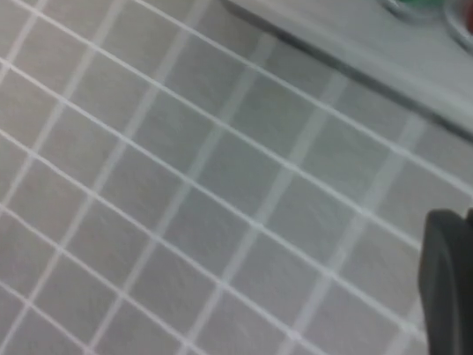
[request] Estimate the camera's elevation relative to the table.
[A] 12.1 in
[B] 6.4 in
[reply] [A] 12.1 in
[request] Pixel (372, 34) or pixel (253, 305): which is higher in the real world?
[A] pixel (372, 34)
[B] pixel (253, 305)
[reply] [A] pixel (372, 34)
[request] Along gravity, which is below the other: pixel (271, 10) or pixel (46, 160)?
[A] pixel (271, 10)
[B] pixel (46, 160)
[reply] [B] pixel (46, 160)
